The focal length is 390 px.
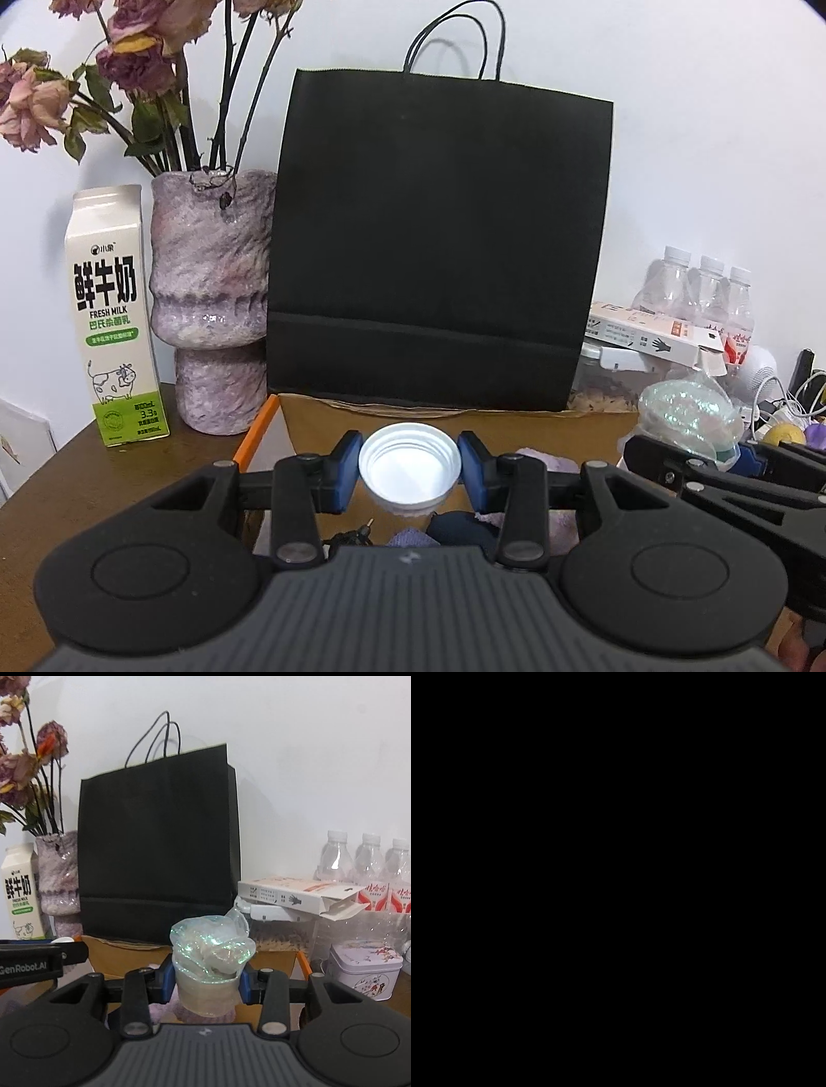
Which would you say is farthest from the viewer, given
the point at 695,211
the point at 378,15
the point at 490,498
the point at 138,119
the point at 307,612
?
the point at 695,211

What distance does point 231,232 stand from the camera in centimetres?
27.3

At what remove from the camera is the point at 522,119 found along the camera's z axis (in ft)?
0.80

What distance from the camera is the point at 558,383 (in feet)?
1.00

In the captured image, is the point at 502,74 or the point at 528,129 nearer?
the point at 528,129

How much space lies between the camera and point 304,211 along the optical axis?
0.27 meters

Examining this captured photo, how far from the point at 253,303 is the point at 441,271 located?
159 mm

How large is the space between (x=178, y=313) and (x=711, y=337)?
0.47m

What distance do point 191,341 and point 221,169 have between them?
0.14 metres

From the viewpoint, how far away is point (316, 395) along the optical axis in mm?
312

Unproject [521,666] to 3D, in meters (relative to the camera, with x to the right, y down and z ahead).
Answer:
(0.014, 0.040, 0.034)

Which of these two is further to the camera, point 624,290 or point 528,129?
point 624,290

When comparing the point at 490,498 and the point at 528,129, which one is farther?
the point at 528,129

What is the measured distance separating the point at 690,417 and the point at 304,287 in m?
0.27

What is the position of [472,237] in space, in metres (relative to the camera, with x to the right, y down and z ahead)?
(0.045, -0.080, 0.276)

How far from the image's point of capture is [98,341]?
0.826 ft

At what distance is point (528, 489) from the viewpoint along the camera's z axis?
0.08 metres

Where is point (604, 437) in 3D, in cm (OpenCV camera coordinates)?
(17.7, 8.5, 31.6)

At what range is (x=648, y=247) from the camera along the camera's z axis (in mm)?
382

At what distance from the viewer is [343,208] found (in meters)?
0.27

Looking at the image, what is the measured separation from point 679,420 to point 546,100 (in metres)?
0.24

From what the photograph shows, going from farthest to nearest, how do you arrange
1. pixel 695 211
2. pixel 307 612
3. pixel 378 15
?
pixel 695 211, pixel 378 15, pixel 307 612

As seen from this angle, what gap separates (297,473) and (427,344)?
21.4 cm
